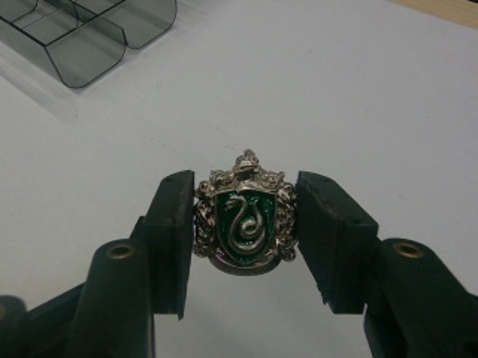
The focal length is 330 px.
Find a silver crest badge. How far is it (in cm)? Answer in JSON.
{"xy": [245, 205], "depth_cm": 8.5}
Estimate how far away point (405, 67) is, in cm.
25.9
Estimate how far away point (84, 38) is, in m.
0.22
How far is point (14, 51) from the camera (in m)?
0.27
